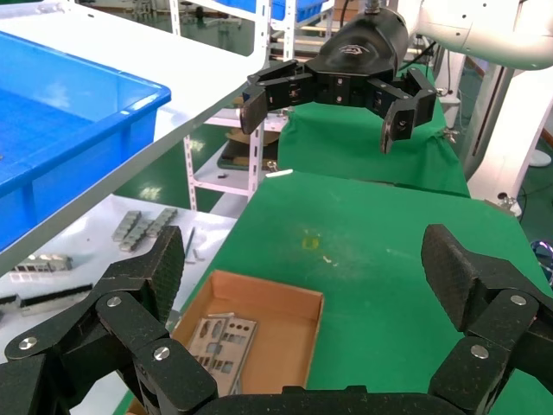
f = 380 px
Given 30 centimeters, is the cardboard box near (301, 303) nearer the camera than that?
no
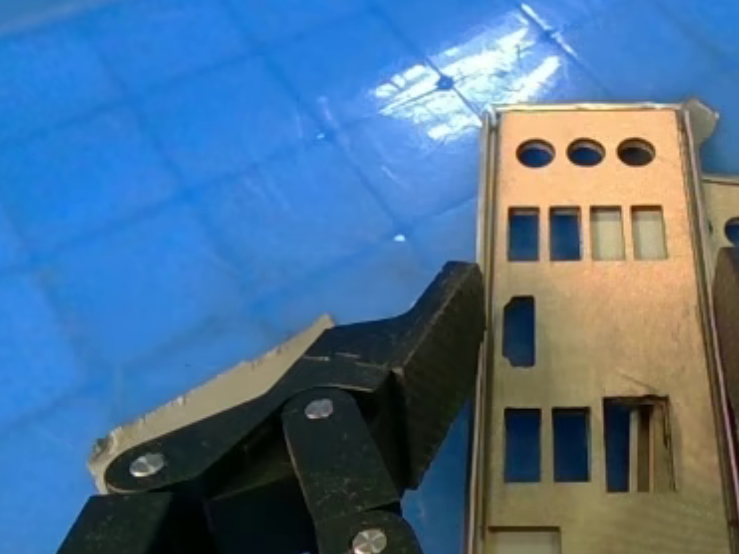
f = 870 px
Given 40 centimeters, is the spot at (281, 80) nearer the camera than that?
yes
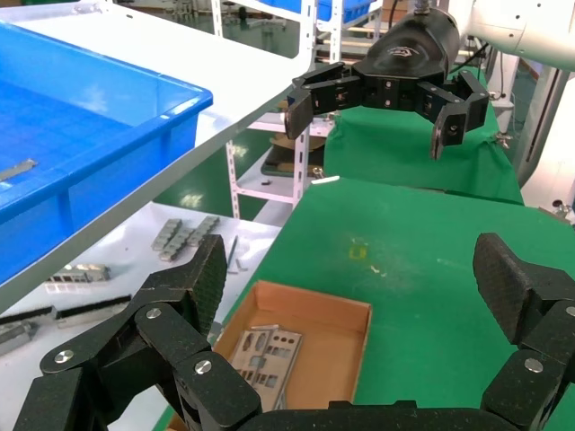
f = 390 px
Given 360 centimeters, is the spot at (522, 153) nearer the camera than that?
yes
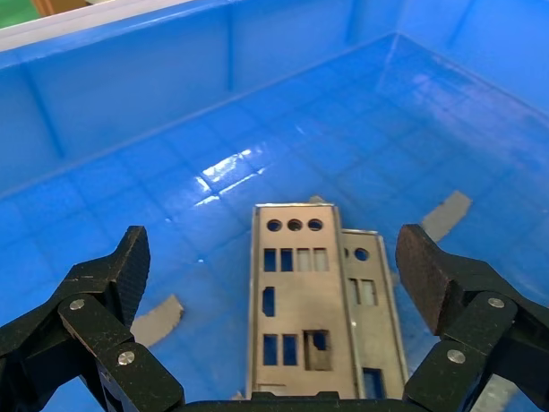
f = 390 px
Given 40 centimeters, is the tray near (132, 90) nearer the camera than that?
yes
